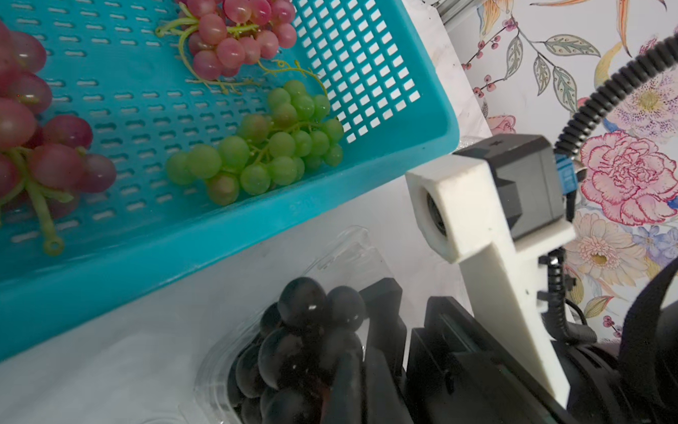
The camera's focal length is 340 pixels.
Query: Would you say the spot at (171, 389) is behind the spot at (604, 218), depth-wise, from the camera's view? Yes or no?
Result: no
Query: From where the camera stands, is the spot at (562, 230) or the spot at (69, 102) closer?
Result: the spot at (562, 230)
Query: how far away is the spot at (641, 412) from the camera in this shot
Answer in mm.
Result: about 129 mm
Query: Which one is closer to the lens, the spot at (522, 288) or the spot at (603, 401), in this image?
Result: the spot at (522, 288)
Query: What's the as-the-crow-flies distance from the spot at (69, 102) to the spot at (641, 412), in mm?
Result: about 298 mm
